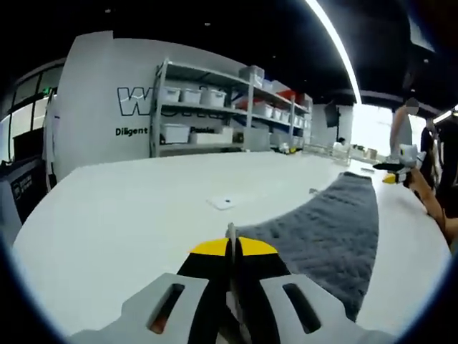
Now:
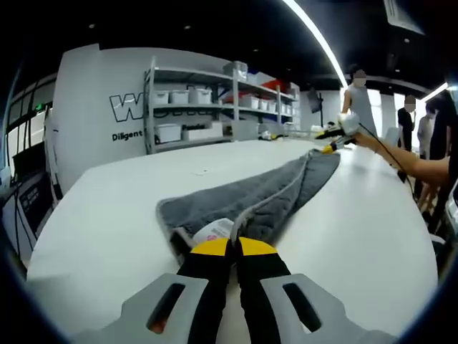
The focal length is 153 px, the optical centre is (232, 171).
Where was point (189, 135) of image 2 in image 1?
[197, 139]
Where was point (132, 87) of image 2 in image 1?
[142, 81]
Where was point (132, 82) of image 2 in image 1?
[143, 76]
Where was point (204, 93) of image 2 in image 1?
[217, 95]
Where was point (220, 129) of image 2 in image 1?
[230, 135]
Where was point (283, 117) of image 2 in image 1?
[294, 129]
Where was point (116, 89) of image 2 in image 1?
[124, 81]
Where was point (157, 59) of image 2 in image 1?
[172, 54]
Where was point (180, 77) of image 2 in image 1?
[194, 76]
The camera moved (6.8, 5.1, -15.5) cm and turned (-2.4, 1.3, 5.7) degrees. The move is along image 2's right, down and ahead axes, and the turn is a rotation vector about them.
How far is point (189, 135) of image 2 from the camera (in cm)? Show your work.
Match in image 1: (197, 139)
Lens distortion: small
With the camera's turn undone = (197, 139) rotated by (2.4, -1.3, -5.7) degrees = (190, 136)
Parallax in x = 190 - 189 = 1 px, too small to triangulate
Depth by eye ≈ 232.8 cm
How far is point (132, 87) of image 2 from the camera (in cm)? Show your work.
Match in image 1: (142, 81)
Lens distortion: too large to triangulate
Depth by eye ≈ 182.7 cm
